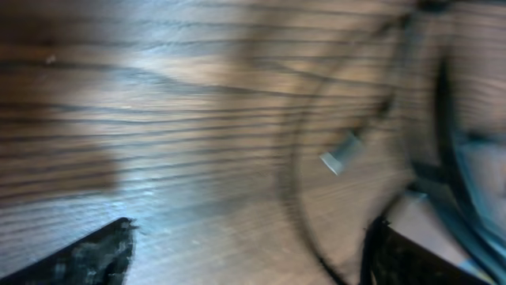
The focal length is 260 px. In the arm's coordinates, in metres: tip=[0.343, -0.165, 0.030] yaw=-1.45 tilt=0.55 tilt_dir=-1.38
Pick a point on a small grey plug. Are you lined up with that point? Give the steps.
Small grey plug: pixel (340, 154)
Going straight down, the gripper lands at: (207, 179)
Offset right in the picture ≈ 0.097 m
Offset up in the picture ≈ -0.011 m (as if seen from straight overhead; perspective puts the point's pixel above the landing spot)
Picture right, in the arm's axes = (cos(yaw), sin(yaw)) = (cos(-1.45), sin(-1.45)) = (0.121, -0.993)
Picture up, in the arm's axes = (-sin(yaw), cos(yaw)) = (0.993, 0.121)
Move = offset right × picture right + offset up × picture up = 0.097 × (0.121, -0.993) + (-0.011) × (0.993, 0.121) = (0.001, -0.098) m
Goal = tip + move = (0.343, -0.165) + (0.001, -0.098) = (0.344, -0.263) m
Distance to move = √(0.001² + (-0.098)²) = 0.098 m
Lined up (within 0.02 m)? 0.098 ≥ 0.02, so no
